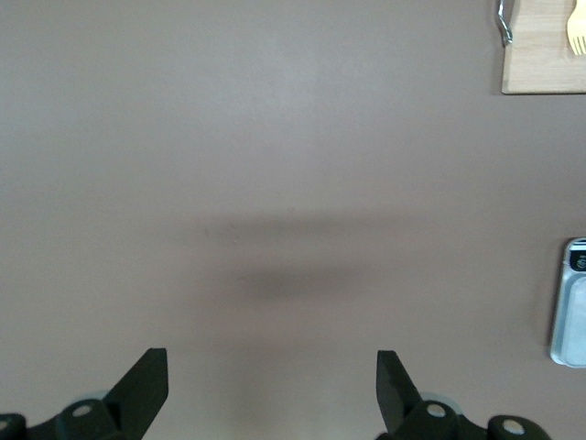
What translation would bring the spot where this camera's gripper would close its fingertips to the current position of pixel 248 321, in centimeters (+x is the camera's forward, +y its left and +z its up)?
(38.7, 6.3, -8.9)

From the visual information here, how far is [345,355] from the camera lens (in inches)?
22.25

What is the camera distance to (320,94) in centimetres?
47.7

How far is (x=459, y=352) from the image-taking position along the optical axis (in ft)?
1.85

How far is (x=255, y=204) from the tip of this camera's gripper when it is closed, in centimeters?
36.1

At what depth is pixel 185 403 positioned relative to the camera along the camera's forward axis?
58.4cm

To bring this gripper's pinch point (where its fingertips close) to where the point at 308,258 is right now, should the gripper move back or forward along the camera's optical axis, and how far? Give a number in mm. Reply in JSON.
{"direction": "forward", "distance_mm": 365}

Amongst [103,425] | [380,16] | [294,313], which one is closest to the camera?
[103,425]

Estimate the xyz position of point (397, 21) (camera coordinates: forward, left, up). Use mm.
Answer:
(458, -133, 263)

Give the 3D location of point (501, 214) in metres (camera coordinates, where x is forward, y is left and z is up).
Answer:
(0.515, -0.300, 0.015)

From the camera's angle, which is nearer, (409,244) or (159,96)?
(159,96)

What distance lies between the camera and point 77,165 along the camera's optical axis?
0.50 m

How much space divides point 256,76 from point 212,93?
0.207 ft

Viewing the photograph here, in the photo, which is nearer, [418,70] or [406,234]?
[418,70]

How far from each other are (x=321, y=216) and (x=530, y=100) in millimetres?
326

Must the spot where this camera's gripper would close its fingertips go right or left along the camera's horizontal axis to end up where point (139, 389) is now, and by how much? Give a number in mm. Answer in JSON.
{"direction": "left", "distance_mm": 45}

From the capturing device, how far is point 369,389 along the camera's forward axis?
1.900 feet

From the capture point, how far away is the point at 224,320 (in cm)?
55.0

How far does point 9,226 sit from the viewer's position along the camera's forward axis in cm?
51.5

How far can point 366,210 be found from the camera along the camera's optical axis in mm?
513

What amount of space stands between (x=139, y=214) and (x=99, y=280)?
0.409 ft

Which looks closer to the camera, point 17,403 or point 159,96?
point 159,96

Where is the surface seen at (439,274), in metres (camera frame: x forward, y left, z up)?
(0.536, -0.217, -0.076)

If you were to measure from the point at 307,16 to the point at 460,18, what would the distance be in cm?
19.9

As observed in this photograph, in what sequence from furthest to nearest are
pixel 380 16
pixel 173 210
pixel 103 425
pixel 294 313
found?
pixel 294 313
pixel 173 210
pixel 380 16
pixel 103 425

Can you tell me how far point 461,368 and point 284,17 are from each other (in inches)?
23.09

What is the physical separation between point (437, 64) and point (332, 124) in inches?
6.23
